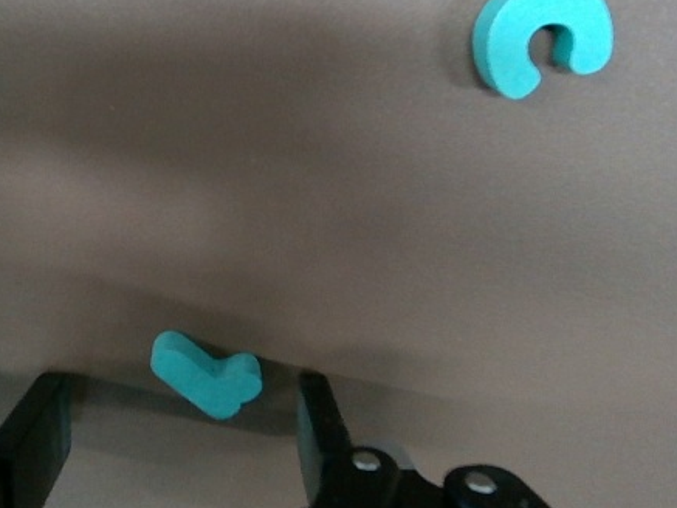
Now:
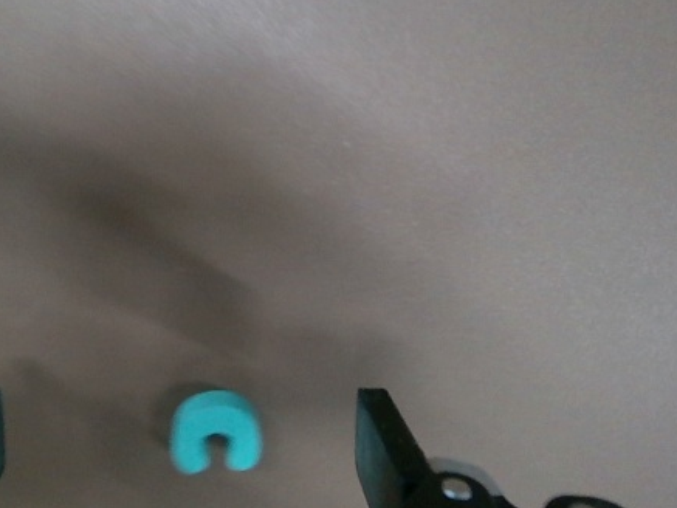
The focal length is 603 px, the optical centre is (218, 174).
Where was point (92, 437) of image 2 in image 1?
[362, 99]
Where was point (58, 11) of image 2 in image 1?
out of view
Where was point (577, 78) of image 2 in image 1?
out of view
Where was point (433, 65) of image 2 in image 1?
out of view
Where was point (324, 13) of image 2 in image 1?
out of view
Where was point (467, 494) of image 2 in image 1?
on the gripper
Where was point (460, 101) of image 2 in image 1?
out of view
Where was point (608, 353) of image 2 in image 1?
out of view
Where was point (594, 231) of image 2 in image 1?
out of view
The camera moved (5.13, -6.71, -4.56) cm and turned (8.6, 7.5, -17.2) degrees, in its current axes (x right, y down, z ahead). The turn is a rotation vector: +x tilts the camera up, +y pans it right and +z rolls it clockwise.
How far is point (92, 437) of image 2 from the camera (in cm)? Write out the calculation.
In image 1: (362, 99)
Lens distortion: small
Without the rotation = (362, 99) rotated by (-8.6, -7.5, 17.2) degrees = (283, 222)
Disparity in y = 222 - 437 = -215 px
Pixels from centre = 222 - 174 = 48 px
Depth = (focal length * move down - pixels from centre * move ahead) / disparity = (603 * (-6.71) - 48 * (-4.56)) / (-215) = (-4046.13 - (-218.88)) / (-215) = -3827.25 / (-215) = 17.8 cm
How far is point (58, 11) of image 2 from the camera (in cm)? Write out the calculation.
In image 1: out of view, so can't triangulate
Depth: about 15.3 cm
